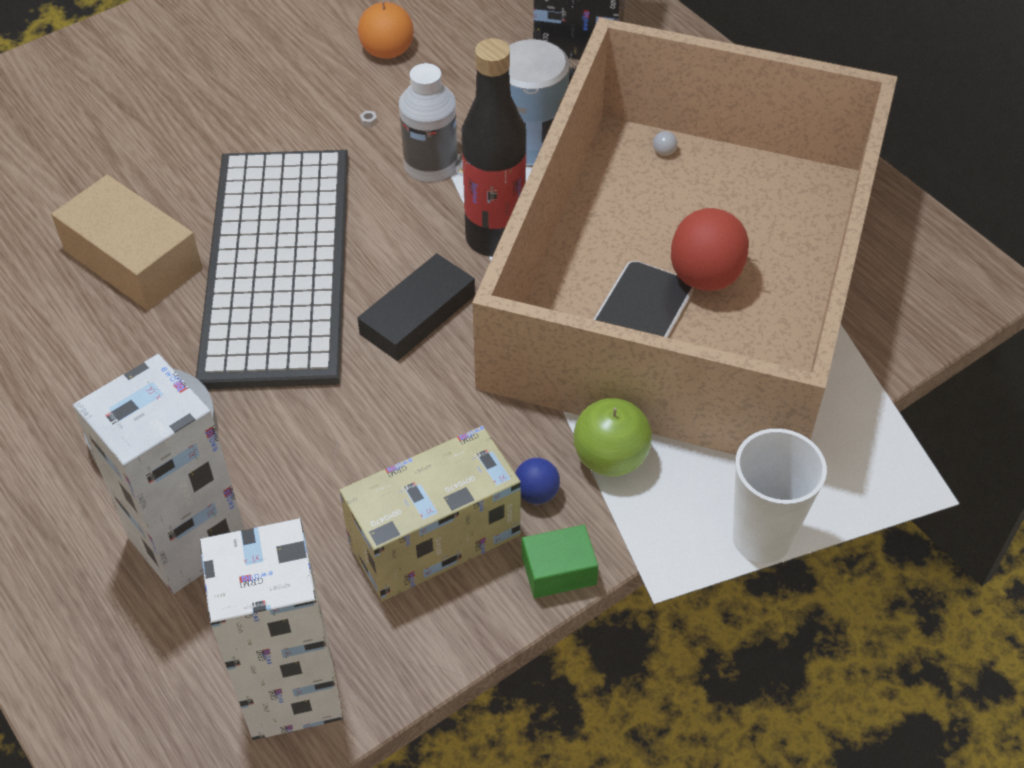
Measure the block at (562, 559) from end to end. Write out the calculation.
Actual span ~ 5.8 cm
Opposite edges: (525, 568), (594, 553)
Apparent span = sqrt((594 - 525)**2 + (568 - 553)**2) = 71 px
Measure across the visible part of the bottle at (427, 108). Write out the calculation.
Actual span ~ 12.3 cm
Opposite edges: (425, 64), (431, 181)
Apparent span = sqrt((431 - 425)**2 + (181 - 64)**2) = 117 px
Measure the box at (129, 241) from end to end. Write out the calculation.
Actual span ~ 13.6 cm
Opposite edges: (71, 199), (184, 281)
Apparent span = sqrt((184 - 71)**2 + (281 - 199)**2) = 140 px
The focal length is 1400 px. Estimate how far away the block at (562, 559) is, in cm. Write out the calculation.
Distance from the camera = focal length * actual span / apparent span = 1400 * 5.8 / 71 = 114.4 cm
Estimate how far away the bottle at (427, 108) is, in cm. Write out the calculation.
Distance from the camera = focal length * actual span / apparent span = 1400 * 12.3 / 117 = 147.2 cm
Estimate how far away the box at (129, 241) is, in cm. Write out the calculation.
Distance from the camera = focal length * actual span / apparent span = 1400 * 13.6 / 140 = 136.0 cm
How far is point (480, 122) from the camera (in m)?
1.259
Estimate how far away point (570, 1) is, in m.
1.503
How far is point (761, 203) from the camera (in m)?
1.421
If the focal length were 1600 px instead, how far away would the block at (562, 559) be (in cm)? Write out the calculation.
Distance from the camera = focal length * actual span / apparent span = 1600 * 5.8 / 71 = 130.7 cm
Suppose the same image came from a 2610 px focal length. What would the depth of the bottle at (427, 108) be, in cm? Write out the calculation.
Distance from the camera = focal length * actual span / apparent span = 2610 * 12.3 / 117 = 274.4 cm
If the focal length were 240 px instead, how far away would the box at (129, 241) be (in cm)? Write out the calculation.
Distance from the camera = focal length * actual span / apparent span = 240 * 13.6 / 140 = 23.3 cm
